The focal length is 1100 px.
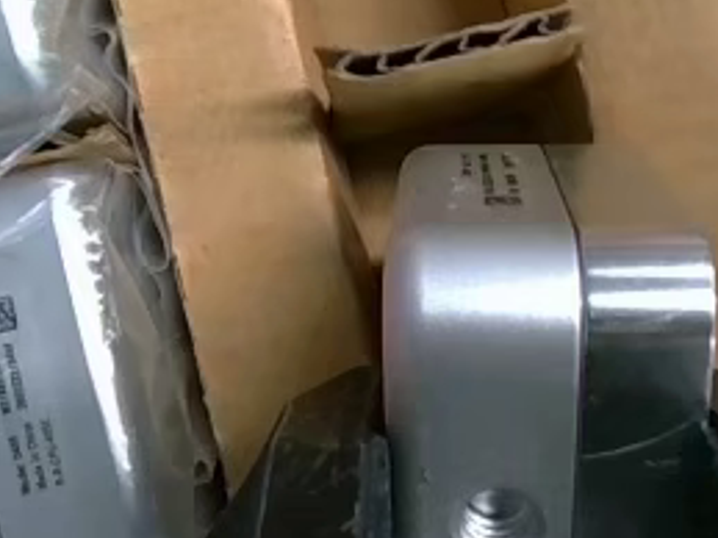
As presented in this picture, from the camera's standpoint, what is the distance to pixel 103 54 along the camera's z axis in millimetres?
106

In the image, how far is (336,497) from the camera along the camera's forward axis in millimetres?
75

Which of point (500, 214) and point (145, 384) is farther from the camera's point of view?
point (145, 384)

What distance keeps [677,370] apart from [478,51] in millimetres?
38

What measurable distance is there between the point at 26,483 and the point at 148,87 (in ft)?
0.129

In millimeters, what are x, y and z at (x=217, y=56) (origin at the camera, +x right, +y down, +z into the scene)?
(-13, -20, 108)

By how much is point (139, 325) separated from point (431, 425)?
3.8 centimetres

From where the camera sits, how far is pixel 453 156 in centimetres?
9.8

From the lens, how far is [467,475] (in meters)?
0.076

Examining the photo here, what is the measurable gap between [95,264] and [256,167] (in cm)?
1.8

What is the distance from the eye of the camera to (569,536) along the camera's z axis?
0.078 m

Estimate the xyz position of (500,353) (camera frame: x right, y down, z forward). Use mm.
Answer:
(10, 6, 74)

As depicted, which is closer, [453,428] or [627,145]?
[453,428]

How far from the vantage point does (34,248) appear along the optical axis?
99 mm

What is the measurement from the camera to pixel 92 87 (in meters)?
0.103

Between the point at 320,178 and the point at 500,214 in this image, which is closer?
the point at 500,214

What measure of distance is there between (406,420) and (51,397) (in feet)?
0.124

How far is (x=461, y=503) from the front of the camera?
3.02 inches

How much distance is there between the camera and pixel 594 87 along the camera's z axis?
108 mm

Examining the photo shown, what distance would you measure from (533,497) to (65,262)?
4.8 cm

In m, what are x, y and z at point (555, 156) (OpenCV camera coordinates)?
(0.018, -0.010, 0.099)
